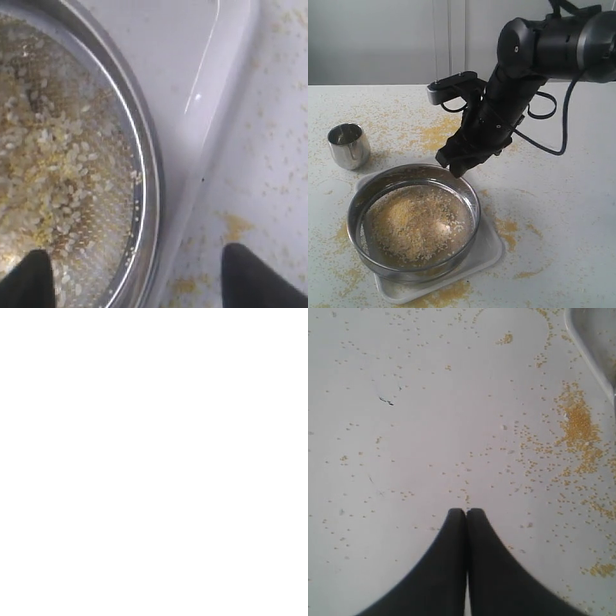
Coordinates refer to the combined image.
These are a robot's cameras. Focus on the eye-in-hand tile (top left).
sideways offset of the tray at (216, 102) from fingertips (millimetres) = 47 right
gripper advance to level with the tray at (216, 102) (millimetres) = 117
